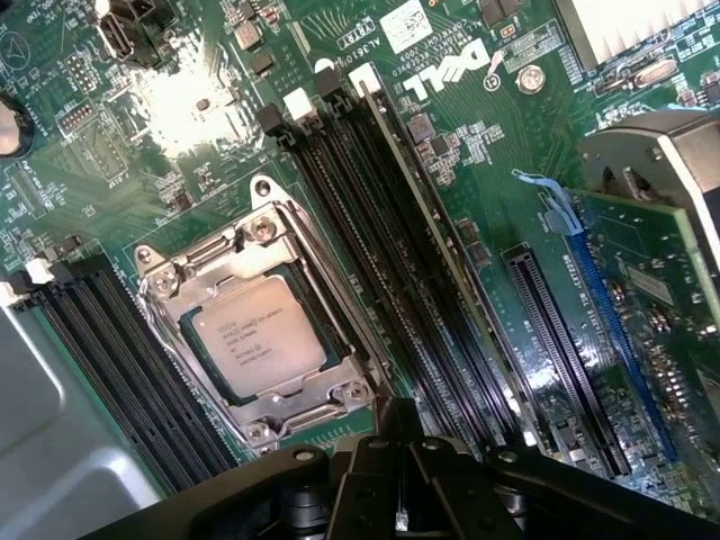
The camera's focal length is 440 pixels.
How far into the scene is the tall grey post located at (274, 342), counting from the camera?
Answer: tall grey post not found
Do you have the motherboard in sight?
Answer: yes
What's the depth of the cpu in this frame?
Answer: 0.164 m
